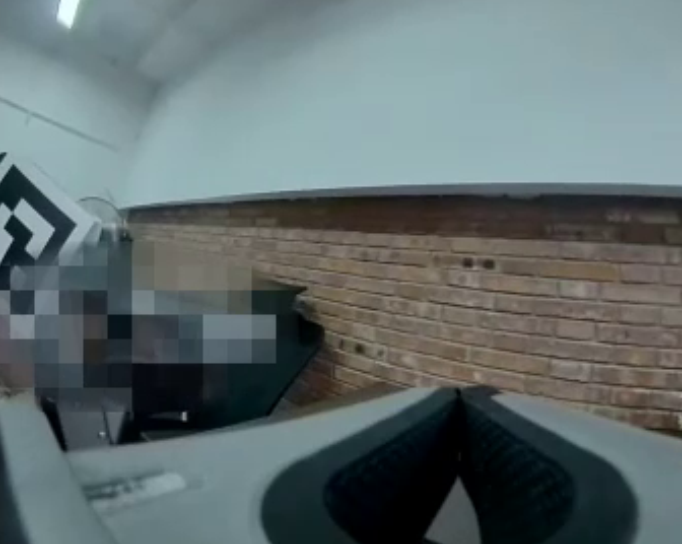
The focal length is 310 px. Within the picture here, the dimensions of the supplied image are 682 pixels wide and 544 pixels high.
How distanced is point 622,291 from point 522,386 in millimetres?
411

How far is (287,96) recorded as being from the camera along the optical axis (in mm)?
1584

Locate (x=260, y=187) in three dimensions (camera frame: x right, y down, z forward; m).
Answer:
(-0.407, -0.402, 1.550)

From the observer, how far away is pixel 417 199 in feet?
3.632

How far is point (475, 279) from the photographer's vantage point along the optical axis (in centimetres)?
91.7

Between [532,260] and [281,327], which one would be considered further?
[281,327]

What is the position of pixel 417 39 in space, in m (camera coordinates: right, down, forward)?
(0.252, -0.982, 1.064)

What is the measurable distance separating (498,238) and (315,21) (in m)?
1.770

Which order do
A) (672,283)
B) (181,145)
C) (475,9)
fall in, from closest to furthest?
(672,283) < (475,9) < (181,145)

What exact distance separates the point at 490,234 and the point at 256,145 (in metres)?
1.349

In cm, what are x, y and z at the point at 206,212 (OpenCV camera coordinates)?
(-97.5, -40.0, 225.4)

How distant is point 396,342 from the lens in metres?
1.087

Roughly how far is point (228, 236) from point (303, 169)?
0.839m

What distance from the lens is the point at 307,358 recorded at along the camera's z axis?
114.6cm

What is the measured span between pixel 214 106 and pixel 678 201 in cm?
284.7

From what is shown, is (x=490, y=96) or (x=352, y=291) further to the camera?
(x=352, y=291)

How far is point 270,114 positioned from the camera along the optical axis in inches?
64.94

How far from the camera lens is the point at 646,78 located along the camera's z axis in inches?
18.55

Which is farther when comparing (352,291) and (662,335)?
(352,291)

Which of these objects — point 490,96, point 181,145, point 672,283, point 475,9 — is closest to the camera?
point 672,283

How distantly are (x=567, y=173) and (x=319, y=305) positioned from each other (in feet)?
3.521

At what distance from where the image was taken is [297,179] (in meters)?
1.366

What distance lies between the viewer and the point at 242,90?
1.991 m
